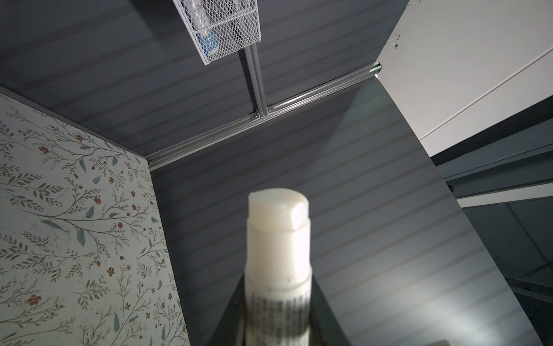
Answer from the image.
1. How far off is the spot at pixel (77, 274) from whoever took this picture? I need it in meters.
0.347 meters
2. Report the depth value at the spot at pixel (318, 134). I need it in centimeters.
72.4 centimeters
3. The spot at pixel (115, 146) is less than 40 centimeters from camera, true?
no
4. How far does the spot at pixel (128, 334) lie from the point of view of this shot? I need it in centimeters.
39.4 centimeters
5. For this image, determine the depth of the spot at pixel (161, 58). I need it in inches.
16.8 inches
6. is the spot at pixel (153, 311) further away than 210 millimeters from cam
yes
